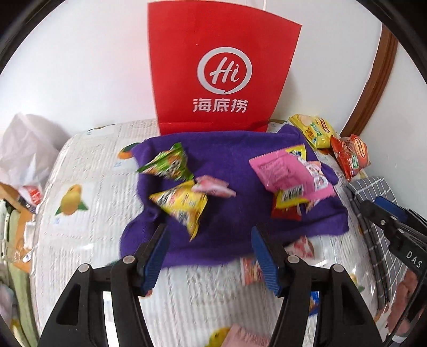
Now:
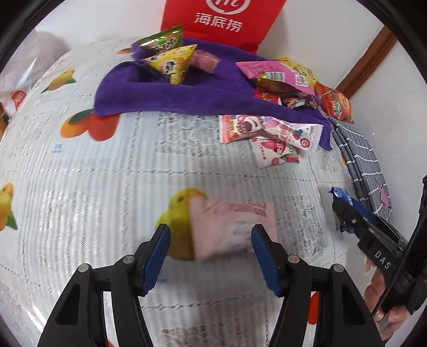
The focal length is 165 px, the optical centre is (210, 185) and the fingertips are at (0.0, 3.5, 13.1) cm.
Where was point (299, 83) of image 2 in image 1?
[318, 187]
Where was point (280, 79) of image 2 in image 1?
[298, 195]
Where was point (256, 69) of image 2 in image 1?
[272, 174]
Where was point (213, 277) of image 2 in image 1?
out of view
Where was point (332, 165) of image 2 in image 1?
[347, 247]
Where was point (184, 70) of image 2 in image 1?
[199, 218]
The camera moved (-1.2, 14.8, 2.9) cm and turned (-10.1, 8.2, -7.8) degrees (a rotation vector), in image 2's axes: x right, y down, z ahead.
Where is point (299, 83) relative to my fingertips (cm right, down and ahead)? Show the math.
Same point in image 1: (318, 187)
Lens distortion: too large to triangulate
Depth by eye ≈ 19.8 cm
Right of the camera ≈ 14.2 cm
Down from the camera ≈ -16.4 cm
From the fingertips = (right, down, depth) - fingertips = (14.2, -16.4, 19.8) - (0.0, 3.5, 13.1) = (14.2, -19.9, 6.7) cm
Would the fingertips close on that exact spot? no
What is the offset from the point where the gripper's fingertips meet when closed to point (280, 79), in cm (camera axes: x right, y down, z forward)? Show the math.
Same point in image 1: (298, 195)
Lens distortion: too large to triangulate
Depth by eye ≈ 19.1 cm
Right of the camera ≈ 10.3 cm
Down from the camera ≈ -15.8 cm
From the fingertips = (right, down, depth) - fingertips = (10.3, -15.8, 19.1) - (0.0, 3.5, 13.1) = (10.3, -19.3, 6.0) cm
Would the fingertips close on that exact spot? no
